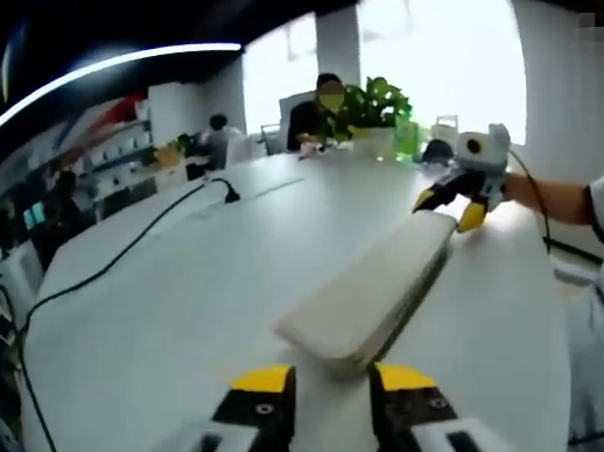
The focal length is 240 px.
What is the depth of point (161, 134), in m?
3.324
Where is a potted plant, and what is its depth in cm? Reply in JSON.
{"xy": [367, 105], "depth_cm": 85.2}
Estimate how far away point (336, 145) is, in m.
1.185
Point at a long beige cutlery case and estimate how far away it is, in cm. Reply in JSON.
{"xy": [367, 292], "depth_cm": 16.8}
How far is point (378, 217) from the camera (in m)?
0.366
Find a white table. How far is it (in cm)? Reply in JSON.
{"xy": [188, 333], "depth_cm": 17.4}
